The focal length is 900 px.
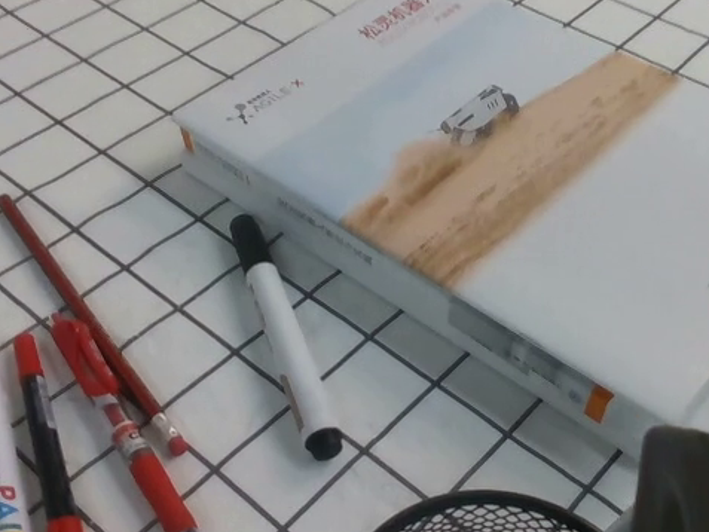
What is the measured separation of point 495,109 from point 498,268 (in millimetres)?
119

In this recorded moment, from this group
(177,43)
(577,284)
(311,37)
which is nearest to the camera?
(577,284)

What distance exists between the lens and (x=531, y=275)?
396 mm

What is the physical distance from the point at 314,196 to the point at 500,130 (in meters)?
0.11

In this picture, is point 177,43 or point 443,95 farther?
point 177,43

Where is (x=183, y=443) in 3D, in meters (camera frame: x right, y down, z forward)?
(-0.070, 0.073, 0.369)

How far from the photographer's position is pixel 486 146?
0.46 m

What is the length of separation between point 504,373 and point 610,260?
69 mm

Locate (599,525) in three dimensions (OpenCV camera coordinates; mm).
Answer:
(96, 102, 349)

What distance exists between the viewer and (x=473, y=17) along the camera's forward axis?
54.5cm

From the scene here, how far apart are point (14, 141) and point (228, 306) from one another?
179 millimetres

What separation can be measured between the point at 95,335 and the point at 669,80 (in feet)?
1.09

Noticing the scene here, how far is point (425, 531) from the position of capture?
0.25 m

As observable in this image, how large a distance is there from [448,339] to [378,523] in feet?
0.33

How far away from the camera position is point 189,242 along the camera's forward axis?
45.7cm

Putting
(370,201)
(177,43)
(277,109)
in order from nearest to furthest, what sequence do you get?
1. (370,201)
2. (277,109)
3. (177,43)

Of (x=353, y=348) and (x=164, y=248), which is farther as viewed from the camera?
(x=164, y=248)

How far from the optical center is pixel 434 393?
393 mm

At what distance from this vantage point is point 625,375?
1.174 ft

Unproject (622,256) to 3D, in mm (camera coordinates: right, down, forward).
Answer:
(120, -4, 405)

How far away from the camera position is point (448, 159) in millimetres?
451

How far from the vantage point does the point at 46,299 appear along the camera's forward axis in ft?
1.41

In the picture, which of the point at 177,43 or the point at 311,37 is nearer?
the point at 311,37
